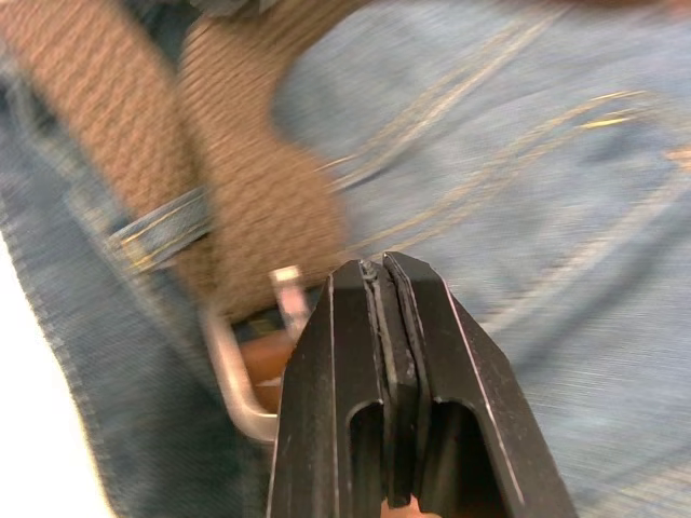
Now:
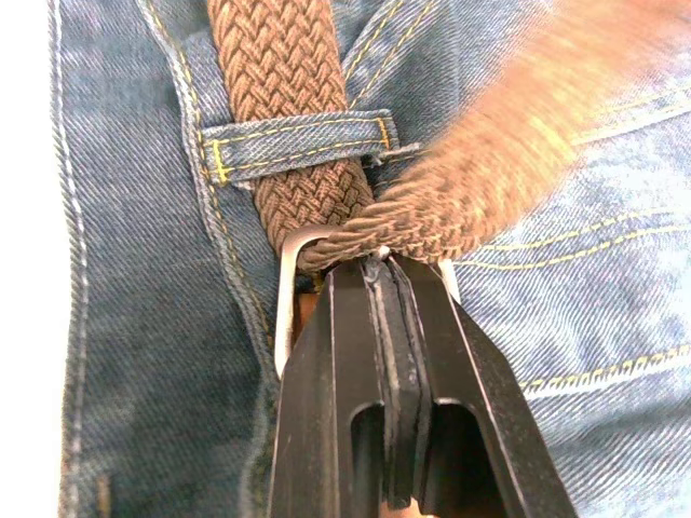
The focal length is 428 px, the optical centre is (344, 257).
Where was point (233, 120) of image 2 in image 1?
[144, 227]
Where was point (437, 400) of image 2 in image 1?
on the gripper
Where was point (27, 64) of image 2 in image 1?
out of view
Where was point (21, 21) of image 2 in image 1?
out of view
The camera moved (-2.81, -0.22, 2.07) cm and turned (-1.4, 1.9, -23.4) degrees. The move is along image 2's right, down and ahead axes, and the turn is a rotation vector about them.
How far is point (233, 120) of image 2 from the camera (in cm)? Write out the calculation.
Match in image 1: (144, 227)
Lens distortion: small
Without the rotation = (144, 227) rotated by (1.4, -1.9, 23.4) degrees = (157, 135)
Parallax in x = 157 - 233 = -76 px
Pixels from centre = 157 - 344 = -187 px
Depth = (focal length * move right - pixels from centre * move ahead) / parallax = (428 * (-2.81) - (-187) * 2.07) / (-76) = (-1202.68 - (-387.09)) / (-76) = -815.59 / (-76) = 10.7 cm
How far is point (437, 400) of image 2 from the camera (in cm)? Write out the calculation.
Match in image 1: it moves with the camera, so can't triangulate
Depth ~ 5.6 cm
